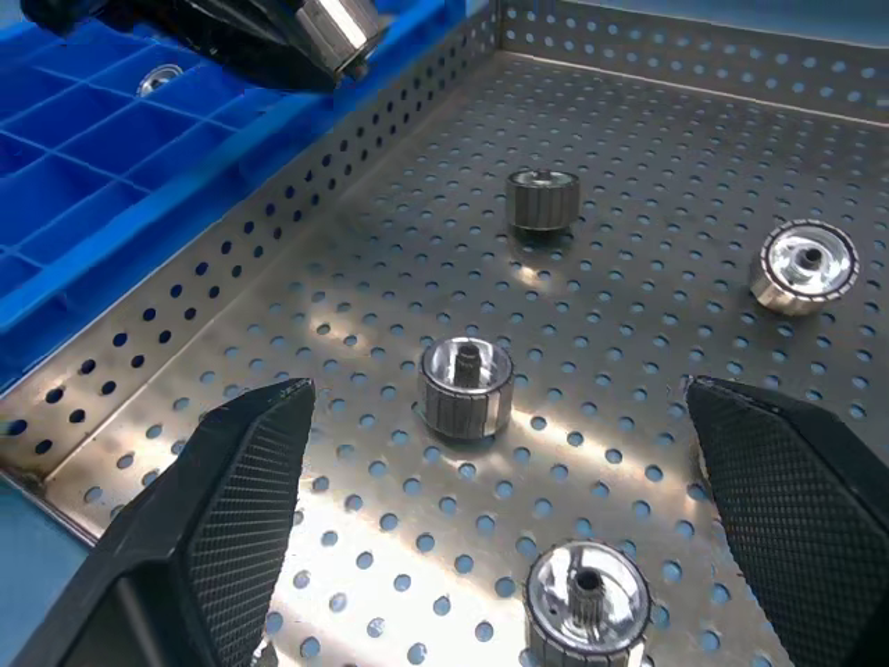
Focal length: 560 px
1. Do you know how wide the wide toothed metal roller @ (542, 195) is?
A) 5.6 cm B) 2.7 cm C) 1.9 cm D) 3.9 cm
D)
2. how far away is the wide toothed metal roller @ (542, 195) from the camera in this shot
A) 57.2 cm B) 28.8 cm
B)
